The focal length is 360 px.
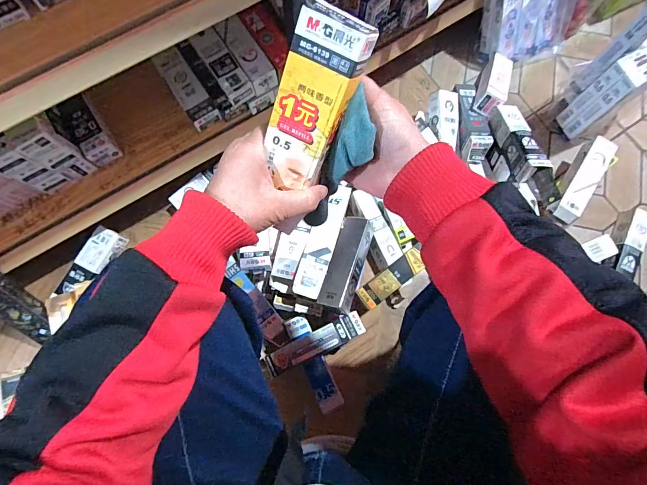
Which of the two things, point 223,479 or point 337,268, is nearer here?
point 223,479

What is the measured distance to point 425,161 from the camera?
28.8 cm

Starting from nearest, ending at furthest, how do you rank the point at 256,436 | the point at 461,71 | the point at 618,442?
the point at 618,442, the point at 256,436, the point at 461,71

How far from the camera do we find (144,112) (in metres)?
0.656

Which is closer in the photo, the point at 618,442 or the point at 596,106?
the point at 618,442

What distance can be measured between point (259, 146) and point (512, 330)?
23.6cm

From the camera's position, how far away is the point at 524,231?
0.821 feet

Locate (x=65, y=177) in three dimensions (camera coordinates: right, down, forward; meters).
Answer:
(-0.444, -0.111, 0.611)

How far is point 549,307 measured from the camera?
22.8 cm

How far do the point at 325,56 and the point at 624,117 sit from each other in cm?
88.3

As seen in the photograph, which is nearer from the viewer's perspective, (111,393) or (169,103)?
(111,393)

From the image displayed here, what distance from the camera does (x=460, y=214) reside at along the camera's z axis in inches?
10.29

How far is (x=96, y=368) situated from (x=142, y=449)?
3.02 inches

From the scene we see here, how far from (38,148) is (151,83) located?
8.61 inches

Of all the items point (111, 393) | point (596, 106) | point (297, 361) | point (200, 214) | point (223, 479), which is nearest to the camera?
point (111, 393)

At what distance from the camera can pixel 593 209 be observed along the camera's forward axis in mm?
779

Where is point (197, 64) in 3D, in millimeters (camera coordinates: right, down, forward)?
(-225, -318, 635)

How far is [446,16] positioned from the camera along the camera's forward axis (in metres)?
0.714

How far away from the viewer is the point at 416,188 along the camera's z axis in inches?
11.45

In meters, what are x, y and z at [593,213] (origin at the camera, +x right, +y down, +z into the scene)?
(0.591, -0.064, 0.778)

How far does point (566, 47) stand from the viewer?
0.852 m

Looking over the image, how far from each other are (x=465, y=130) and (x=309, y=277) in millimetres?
438

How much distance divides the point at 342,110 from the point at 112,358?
9.75 inches
